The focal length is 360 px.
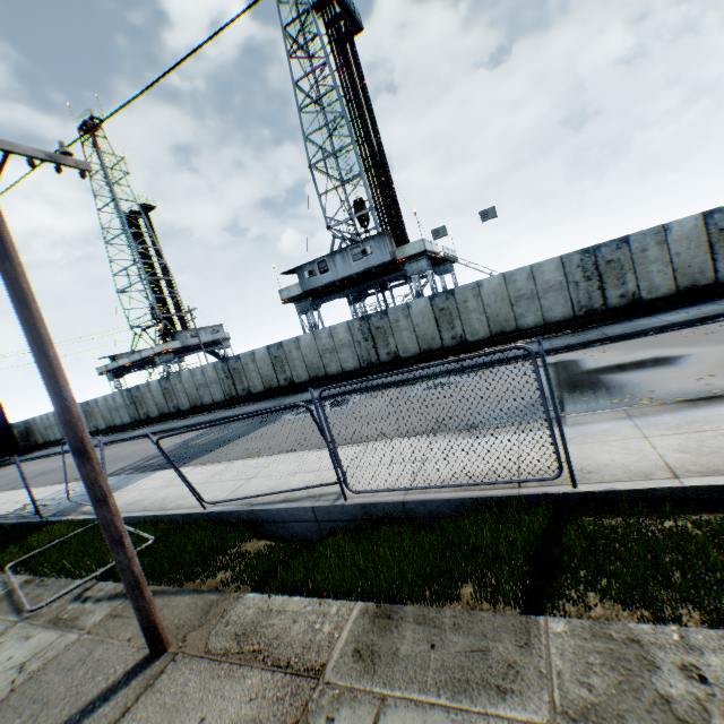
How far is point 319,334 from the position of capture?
21688 mm

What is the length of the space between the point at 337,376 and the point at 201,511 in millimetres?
13904

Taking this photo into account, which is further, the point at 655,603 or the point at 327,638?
the point at 327,638

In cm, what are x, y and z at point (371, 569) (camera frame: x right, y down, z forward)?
(13, 280, 488)

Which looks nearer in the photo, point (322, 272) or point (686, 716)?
point (686, 716)

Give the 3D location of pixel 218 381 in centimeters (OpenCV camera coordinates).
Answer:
(-1016, 141, 2570)

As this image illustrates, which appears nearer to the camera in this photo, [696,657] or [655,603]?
[696,657]

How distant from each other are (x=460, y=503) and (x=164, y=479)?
1041cm

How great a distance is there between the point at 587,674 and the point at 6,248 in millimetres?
6653

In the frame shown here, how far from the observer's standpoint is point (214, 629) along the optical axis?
4457mm

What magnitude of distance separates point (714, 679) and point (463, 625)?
1812 millimetres

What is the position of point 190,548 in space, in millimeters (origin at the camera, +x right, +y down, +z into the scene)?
(-3035, 3295, 6410)

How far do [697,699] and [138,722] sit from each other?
473 cm

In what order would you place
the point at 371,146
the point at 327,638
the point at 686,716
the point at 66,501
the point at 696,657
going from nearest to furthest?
the point at 686,716 < the point at 696,657 < the point at 327,638 < the point at 66,501 < the point at 371,146

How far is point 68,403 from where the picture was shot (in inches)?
158

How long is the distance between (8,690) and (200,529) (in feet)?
10.2

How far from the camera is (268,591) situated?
4.76m

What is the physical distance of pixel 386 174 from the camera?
94.2 feet

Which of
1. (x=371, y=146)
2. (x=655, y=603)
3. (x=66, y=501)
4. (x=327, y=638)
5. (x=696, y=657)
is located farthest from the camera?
(x=371, y=146)

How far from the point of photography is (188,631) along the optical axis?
4551 mm

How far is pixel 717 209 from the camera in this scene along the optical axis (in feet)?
45.2

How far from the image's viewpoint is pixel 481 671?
10.00ft

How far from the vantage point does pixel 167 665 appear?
4.11 meters
